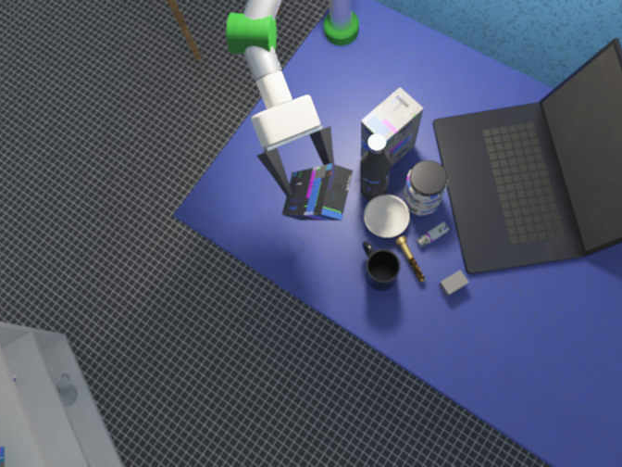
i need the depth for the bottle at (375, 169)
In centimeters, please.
102.3
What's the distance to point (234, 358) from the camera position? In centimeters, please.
185.2
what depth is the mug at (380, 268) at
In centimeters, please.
112.7
